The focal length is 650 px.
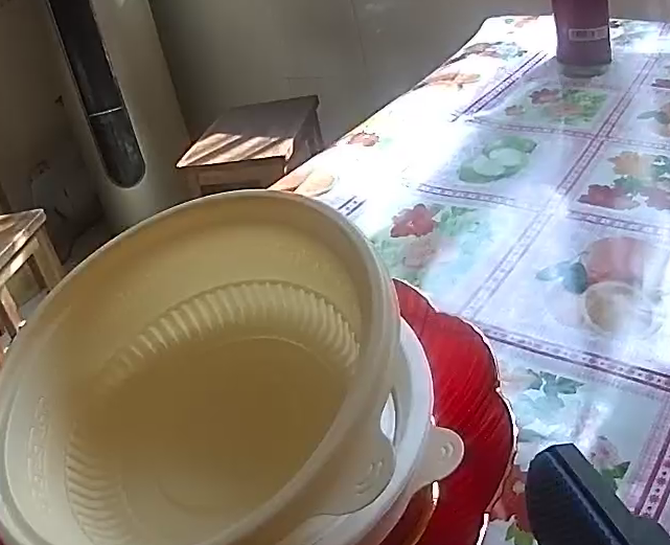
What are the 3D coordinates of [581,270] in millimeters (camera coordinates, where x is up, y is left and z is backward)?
(1, -137, -339)

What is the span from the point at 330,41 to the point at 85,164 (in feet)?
3.367

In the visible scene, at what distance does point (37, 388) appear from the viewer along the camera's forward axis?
0.214 metres

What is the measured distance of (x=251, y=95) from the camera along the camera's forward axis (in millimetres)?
2040

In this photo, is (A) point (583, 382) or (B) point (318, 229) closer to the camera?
(B) point (318, 229)

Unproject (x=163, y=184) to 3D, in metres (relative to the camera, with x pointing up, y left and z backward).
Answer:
(0.290, 0.562, -2.060)

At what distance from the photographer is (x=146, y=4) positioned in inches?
72.94

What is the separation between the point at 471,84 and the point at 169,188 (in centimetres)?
163.6

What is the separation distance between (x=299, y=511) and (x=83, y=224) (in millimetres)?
2284

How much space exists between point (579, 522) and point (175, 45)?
2.230m

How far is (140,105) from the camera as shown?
1.903 meters

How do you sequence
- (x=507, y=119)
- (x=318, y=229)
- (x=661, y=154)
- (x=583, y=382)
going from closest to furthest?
(x=318, y=229)
(x=583, y=382)
(x=661, y=154)
(x=507, y=119)

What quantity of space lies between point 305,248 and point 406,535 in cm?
10.0

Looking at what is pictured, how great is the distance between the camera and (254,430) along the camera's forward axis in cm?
21.7

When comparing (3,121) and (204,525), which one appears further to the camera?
(3,121)

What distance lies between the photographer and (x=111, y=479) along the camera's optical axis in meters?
0.211

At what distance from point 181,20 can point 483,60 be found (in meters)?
1.635

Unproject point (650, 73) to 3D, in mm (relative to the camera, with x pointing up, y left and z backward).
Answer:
(198, -328, -581)

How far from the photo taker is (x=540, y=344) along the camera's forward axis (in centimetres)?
29.8

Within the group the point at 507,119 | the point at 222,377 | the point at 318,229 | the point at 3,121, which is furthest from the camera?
the point at 3,121

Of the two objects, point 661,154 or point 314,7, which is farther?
point 314,7

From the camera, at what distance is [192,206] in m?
0.235

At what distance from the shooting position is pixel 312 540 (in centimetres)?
15.1
